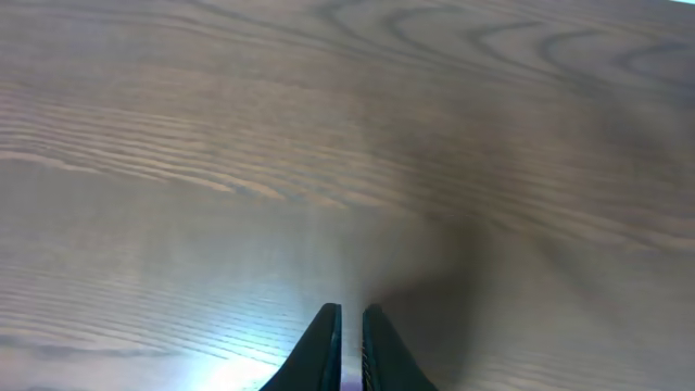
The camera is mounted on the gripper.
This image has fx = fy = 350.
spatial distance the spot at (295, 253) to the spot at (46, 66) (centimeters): 39
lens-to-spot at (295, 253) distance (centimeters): 40
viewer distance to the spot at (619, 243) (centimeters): 41
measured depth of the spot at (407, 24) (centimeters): 46
